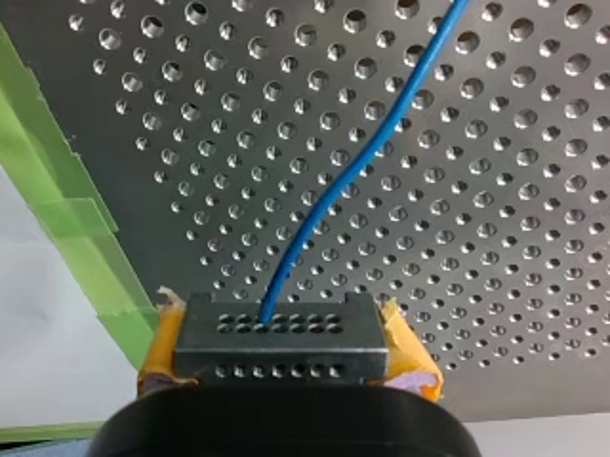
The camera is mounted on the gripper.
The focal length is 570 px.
closer: the point at (528, 286) or the point at (502, 105)	The point at (502, 105)
the point at (456, 326) / the point at (498, 120) distance	13.9 cm
Euclidean distance the point at (574, 326) to the point at (502, 105)	15.7 cm
d(the point at (81, 88), the point at (189, 153))	5.7 cm
the point at (81, 88) depth value	25.8 cm
the point at (574, 326) distance from viewpoint	34.1 cm
depth to the point at (189, 153)	27.7 cm
